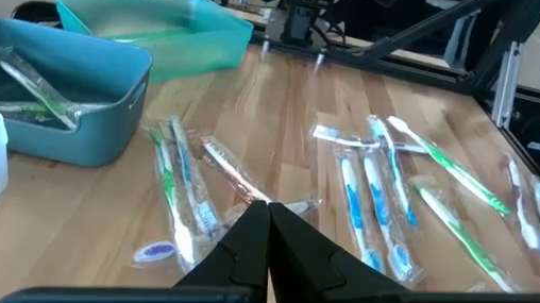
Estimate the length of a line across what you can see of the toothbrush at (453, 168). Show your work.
Physical span: about 19.2 cm
Endpoints: (390, 117), (509, 214)
Span in pixels = sqrt((509 - 390)^2 + (214 - 117)^2) = 154 px
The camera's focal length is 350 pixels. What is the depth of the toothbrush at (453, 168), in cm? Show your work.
Depth = focal length * physical span / span in pixels = 350 * 19.2 / 154 = 43.6 cm
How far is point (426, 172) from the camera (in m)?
0.441
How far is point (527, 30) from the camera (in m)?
0.577
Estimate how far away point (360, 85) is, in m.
0.615
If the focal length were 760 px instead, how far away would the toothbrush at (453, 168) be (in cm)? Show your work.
Depth = focal length * physical span / span in pixels = 760 * 19.2 / 154 = 94.8 cm
